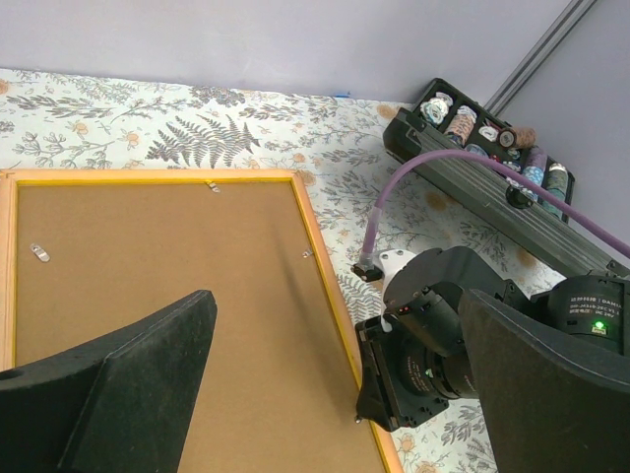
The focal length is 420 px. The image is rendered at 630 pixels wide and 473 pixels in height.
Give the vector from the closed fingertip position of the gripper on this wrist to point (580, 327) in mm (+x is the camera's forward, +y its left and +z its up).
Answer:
(84, -145, -33)

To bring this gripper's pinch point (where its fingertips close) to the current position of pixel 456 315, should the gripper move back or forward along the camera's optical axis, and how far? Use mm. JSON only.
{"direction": "forward", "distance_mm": 121}

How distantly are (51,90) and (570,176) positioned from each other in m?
0.852

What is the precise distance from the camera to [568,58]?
0.765 metres

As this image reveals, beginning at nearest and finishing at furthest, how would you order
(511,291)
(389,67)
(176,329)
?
(176,329) < (511,291) < (389,67)

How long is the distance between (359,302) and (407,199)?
213mm

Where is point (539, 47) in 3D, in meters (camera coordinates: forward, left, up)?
(0.790, -0.438, 0.367)

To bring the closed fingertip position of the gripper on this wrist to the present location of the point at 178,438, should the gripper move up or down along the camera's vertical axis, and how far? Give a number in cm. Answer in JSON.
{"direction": "down", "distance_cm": 3.5}

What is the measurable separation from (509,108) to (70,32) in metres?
0.804

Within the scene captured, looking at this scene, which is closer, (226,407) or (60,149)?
(226,407)

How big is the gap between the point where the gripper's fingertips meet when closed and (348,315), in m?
0.369

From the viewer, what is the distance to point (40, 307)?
0.411 meters

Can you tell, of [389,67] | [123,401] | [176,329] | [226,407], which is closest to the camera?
[123,401]

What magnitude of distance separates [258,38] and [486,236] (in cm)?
46.6

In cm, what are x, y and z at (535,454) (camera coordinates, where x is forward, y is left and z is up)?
(8.8, -4.8, -4.8)

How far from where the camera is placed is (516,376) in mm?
98

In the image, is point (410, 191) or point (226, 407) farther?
point (410, 191)

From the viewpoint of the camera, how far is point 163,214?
506mm

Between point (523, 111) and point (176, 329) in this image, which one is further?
point (523, 111)

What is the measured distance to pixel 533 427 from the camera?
90 mm

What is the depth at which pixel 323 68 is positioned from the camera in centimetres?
69.5

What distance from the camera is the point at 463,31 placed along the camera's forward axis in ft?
2.344

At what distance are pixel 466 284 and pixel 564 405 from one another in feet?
0.614

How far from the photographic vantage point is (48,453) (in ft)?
0.222

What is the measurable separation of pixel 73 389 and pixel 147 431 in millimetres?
32

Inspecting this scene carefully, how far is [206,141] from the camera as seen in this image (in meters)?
0.592

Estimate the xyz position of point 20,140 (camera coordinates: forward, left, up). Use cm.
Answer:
(50.1, 33.2, 10.8)
